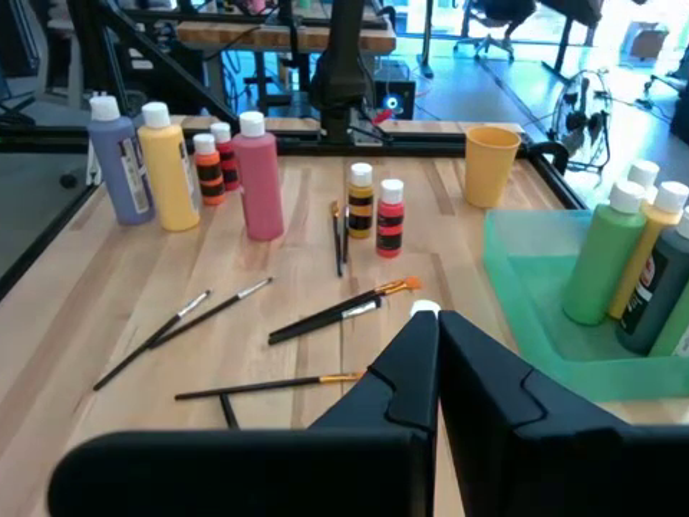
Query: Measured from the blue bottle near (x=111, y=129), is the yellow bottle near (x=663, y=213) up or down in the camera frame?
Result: Down.
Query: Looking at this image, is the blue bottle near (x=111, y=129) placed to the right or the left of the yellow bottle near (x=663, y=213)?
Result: Left.
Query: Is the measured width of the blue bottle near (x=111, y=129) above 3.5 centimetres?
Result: Yes.
